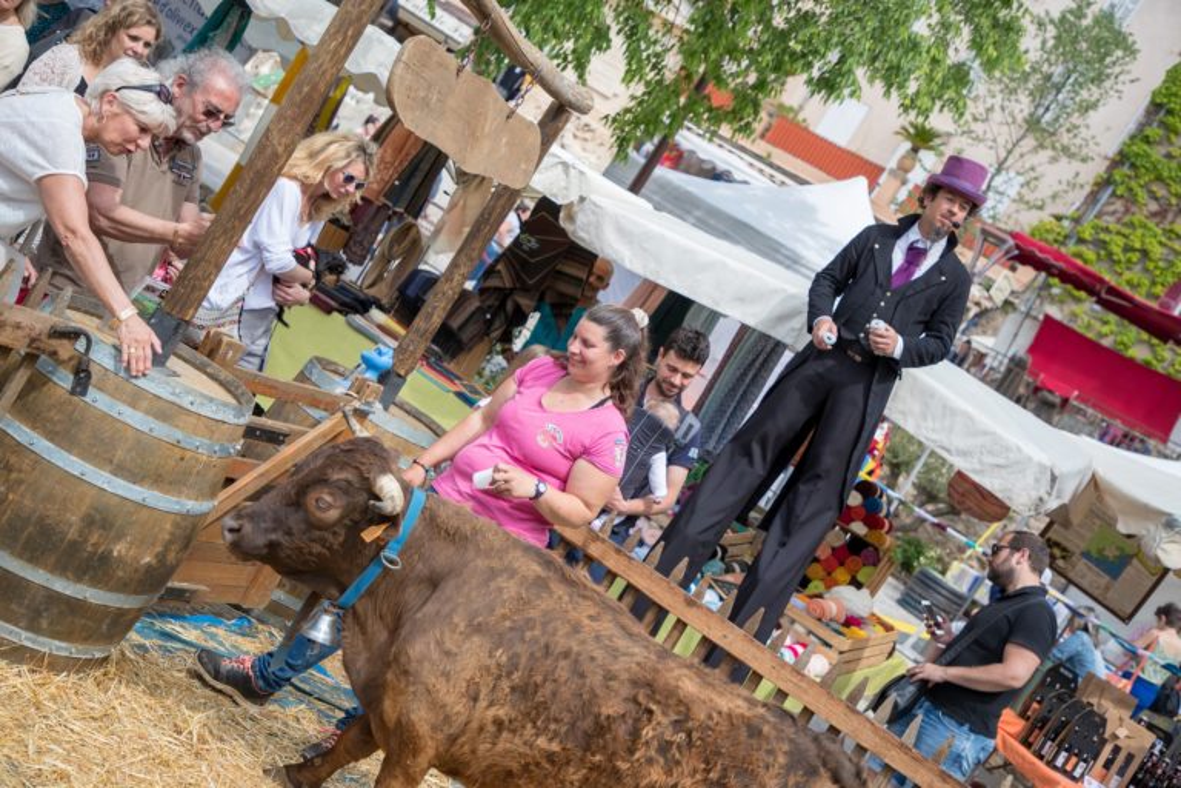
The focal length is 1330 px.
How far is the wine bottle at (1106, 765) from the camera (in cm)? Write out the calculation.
Endpoints: (1117, 744), (1095, 779)
Physical size ≈ 28.4 cm
Size in the image = √((1117 − 1095)² + (779 − 744)²) = 41 px
Distance = focal length × physical size ÷ size in the image = 1330 × 28.4 ÷ 41 = 921.3 cm
